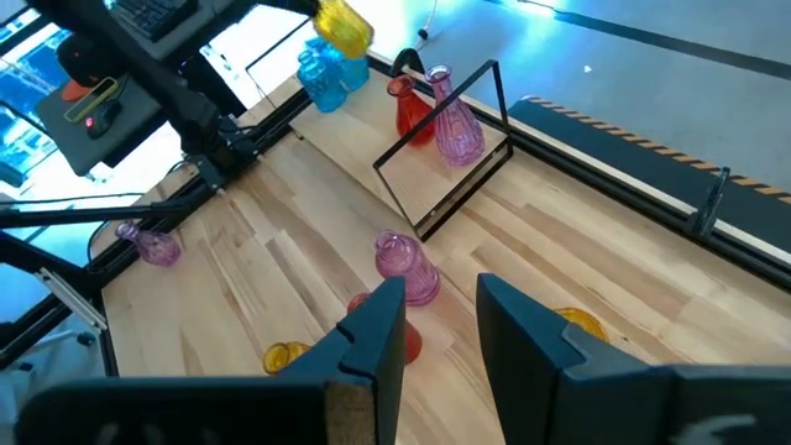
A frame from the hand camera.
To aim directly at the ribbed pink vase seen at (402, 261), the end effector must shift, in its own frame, down.
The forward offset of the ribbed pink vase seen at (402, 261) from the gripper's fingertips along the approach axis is 13 in.
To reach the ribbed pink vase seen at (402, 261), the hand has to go left.
